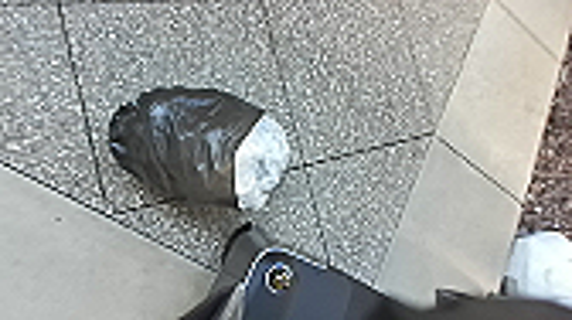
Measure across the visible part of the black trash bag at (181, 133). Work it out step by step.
Actual size ~ 25.3 cm
Endpoints: (165, 194), (194, 89)
Size in pixels = sqrt((194 - 165)**2 + (194 - 89)**2) = 109 px
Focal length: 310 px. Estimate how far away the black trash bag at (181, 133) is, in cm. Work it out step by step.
Depth = focal length * actual size / size in pixels = 310 * 25.3 / 109 = 72.0 cm
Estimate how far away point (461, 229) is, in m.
1.28
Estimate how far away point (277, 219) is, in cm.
96.9
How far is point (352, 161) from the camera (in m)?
1.11
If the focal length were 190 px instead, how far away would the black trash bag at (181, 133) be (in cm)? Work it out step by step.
Depth = focal length * actual size / size in pixels = 190 * 25.3 / 109 = 44.1 cm
